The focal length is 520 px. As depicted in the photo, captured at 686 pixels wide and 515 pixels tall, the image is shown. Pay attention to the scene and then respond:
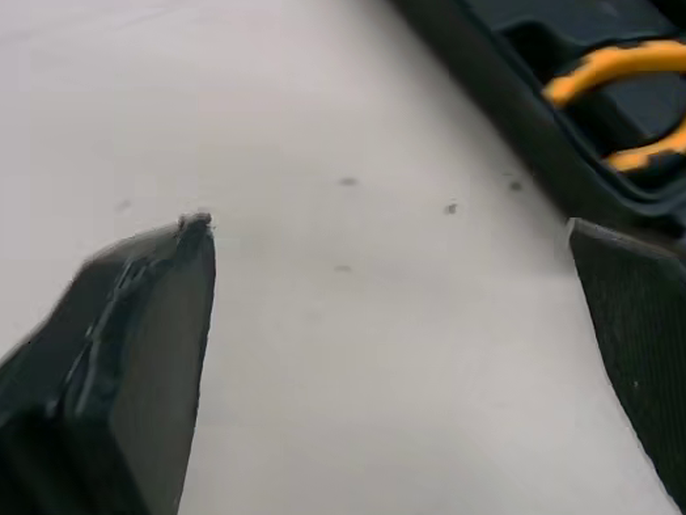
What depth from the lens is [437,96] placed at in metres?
0.176

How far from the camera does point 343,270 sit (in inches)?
5.64

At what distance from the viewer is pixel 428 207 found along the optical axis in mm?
155

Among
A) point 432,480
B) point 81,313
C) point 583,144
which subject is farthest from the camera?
point 583,144

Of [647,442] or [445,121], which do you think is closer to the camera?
[647,442]

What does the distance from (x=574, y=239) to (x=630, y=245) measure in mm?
20

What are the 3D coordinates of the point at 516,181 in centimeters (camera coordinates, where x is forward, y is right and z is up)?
(16.2, 5.6, 2.5)

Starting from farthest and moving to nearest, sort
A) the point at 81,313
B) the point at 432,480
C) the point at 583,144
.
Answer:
the point at 583,144 > the point at 432,480 > the point at 81,313

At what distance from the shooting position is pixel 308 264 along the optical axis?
5.61 inches

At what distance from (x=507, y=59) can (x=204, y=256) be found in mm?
119

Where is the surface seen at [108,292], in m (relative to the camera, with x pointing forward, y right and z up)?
(0.065, -0.029, -0.004)

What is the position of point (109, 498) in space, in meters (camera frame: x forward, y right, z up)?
(0.063, -0.028, -0.029)

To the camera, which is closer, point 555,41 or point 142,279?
point 142,279

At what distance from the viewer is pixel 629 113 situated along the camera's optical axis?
6.09 inches

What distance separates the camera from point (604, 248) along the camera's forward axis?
87 millimetres

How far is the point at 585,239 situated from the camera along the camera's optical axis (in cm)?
9.4

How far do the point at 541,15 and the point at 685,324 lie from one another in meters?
0.140

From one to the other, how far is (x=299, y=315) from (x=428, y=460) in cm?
4.7

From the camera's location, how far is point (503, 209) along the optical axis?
0.156 meters

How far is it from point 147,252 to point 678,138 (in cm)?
15.6

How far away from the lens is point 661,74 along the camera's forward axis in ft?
0.539

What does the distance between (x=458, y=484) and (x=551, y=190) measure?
0.315ft

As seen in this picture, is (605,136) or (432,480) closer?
(432,480)
